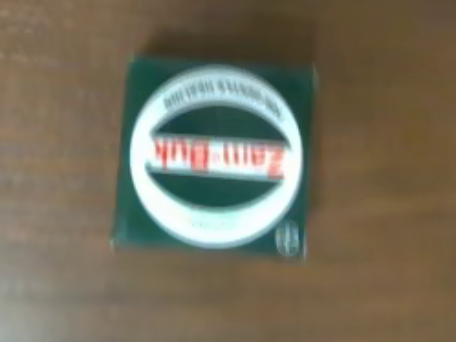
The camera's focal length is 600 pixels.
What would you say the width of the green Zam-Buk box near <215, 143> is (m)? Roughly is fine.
0.06 m.
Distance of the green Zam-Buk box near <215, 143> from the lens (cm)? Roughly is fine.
19 cm.
